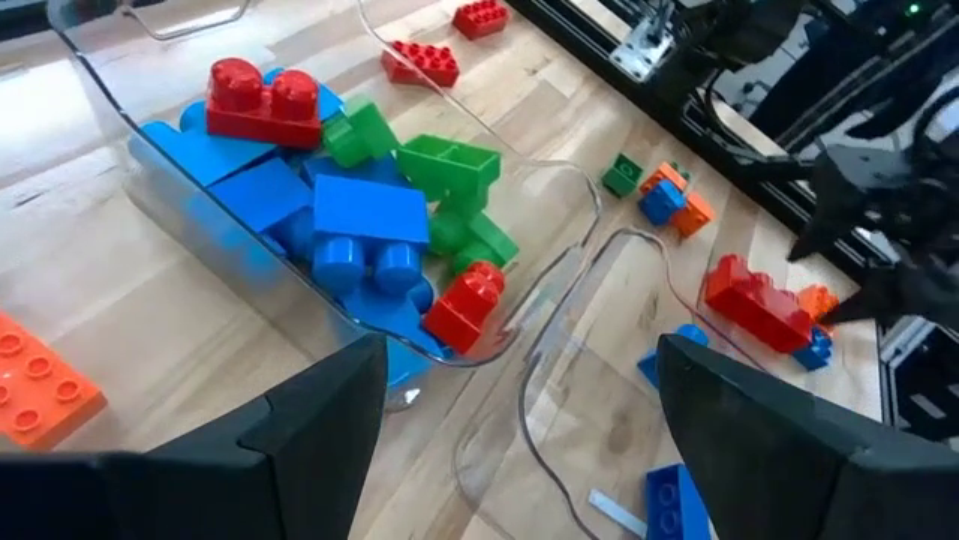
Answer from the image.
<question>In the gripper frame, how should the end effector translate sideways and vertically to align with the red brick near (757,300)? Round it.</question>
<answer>Right 0.23 m, down 0.11 m.</answer>
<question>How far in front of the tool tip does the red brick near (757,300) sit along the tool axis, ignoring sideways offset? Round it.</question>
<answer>0.30 m.</answer>
